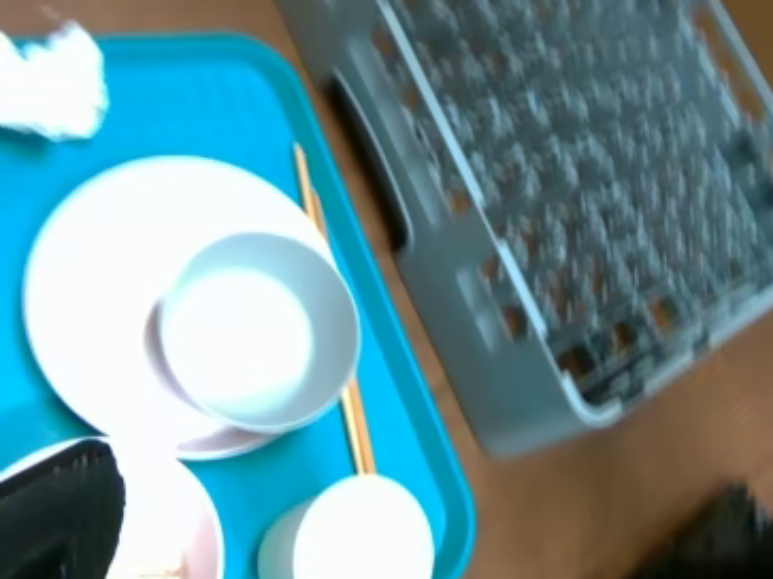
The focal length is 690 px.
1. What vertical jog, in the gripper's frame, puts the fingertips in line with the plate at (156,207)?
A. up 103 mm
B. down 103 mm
B
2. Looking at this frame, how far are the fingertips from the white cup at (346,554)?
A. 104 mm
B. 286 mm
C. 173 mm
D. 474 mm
B
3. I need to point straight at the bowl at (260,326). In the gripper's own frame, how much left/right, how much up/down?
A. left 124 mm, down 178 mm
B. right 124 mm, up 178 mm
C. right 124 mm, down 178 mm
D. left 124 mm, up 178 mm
A
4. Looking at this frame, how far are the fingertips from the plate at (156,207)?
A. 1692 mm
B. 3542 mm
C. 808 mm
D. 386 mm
D
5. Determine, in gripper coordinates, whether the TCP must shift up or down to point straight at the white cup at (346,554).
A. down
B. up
A
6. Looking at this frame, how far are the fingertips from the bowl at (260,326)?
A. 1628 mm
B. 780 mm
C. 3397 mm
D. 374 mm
D
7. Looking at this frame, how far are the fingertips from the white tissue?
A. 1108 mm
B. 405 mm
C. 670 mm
B
